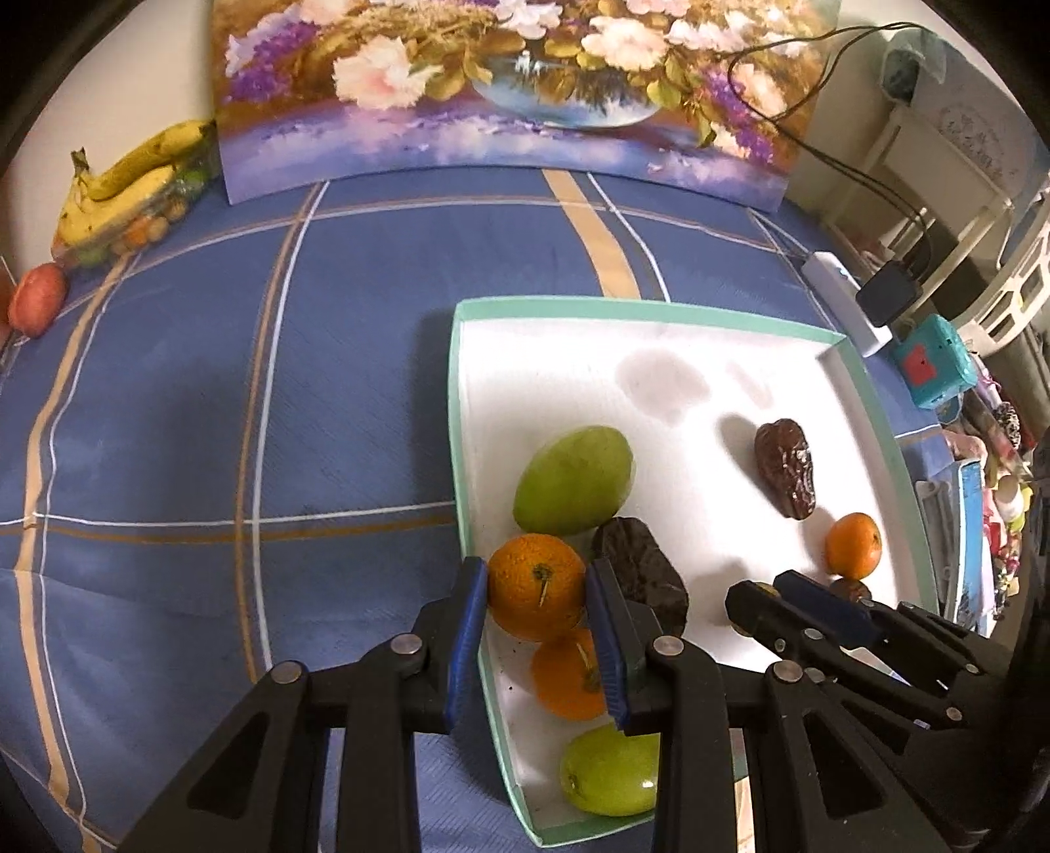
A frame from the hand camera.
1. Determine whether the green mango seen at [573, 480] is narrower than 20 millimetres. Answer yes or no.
No
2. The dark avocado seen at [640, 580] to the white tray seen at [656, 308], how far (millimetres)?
144 millimetres
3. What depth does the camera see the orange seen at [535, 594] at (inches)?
4.6 inches
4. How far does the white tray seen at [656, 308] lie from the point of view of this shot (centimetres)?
20.1 centimetres
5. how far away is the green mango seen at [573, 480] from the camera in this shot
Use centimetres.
14.3 centimetres
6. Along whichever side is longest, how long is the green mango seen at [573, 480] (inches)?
2.0 inches
